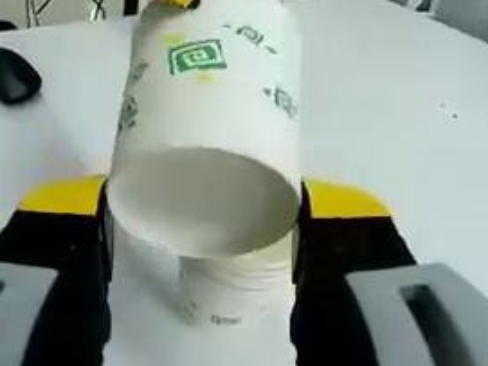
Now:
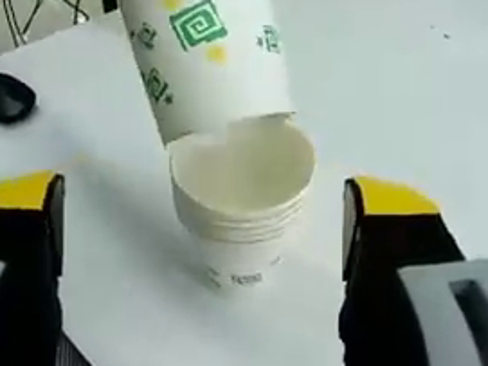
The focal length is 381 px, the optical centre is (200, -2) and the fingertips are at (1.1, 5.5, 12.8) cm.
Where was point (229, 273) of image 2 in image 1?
[210, 311]
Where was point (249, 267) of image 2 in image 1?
[230, 310]
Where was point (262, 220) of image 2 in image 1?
[251, 272]
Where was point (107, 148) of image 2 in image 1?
[101, 151]
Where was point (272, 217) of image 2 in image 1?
[262, 271]
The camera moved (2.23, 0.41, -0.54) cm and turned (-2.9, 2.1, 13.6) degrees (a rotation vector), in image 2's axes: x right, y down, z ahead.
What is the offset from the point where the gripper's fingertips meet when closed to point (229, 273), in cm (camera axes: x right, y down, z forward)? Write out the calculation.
In image 1: (210, 311)
Lens distortion: too large to triangulate
Depth by eye ~ 17.2 cm
Right of the camera ~ 1.6 cm
Down from the camera ~ 15.3 cm
From the fingertips = (right, down, depth) - fingertips = (1.6, 15.3, 17.2) - (1.1, 5.5, 12.8) = (0.5, 9.8, 4.4) cm
Would the fingertips close on that exact spot? no
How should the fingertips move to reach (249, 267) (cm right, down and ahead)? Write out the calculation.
In image 1: (230, 310)
Lens distortion: too large to triangulate
Depth by eye ~ 16.7 cm
Right of the camera ~ 2.6 cm
Down from the camera ~ 14.5 cm
From the fingertips = (right, down, depth) - fingertips = (2.6, 14.5, 16.7) - (1.1, 5.5, 12.8) = (1.5, 9.0, 3.9) cm
Would the fingertips close on that exact spot? no
